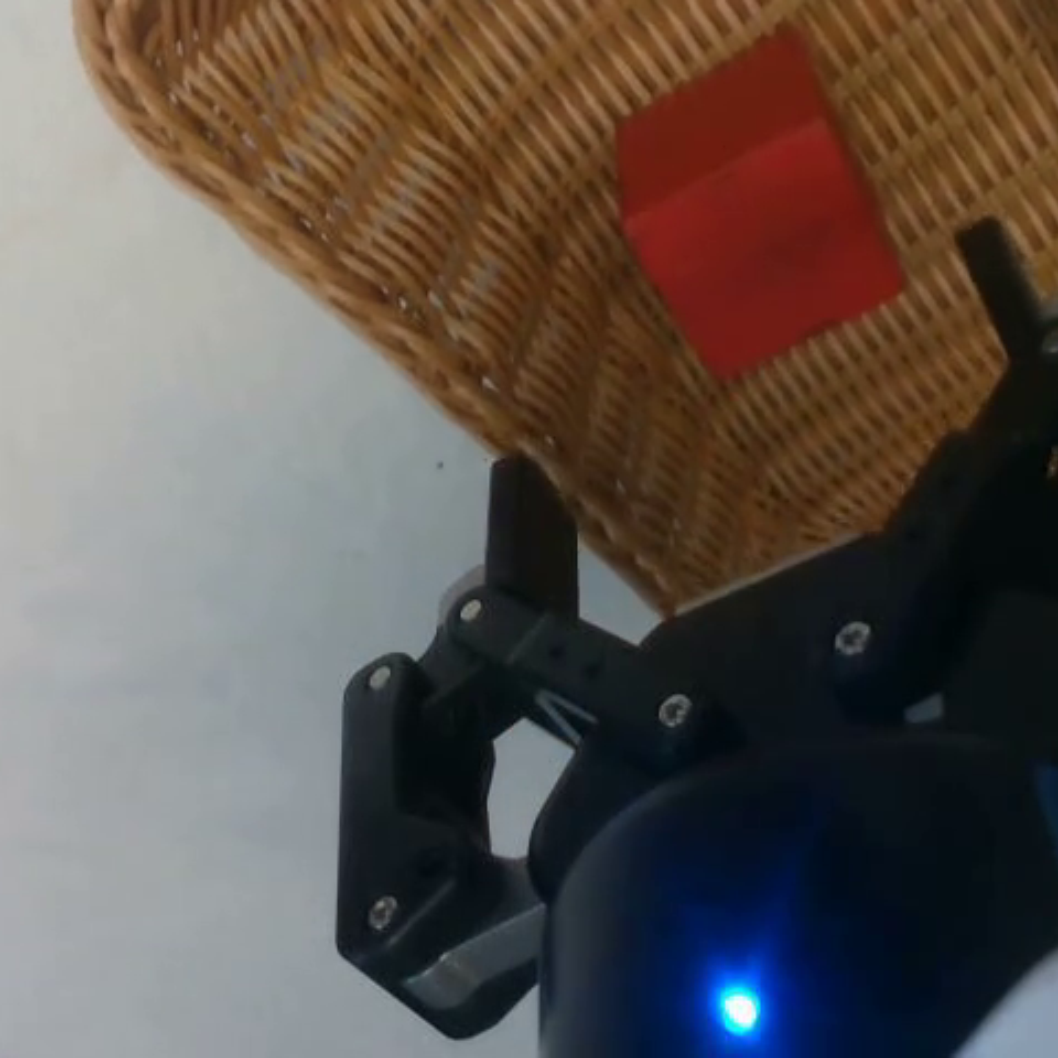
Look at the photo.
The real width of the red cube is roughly 49 mm.
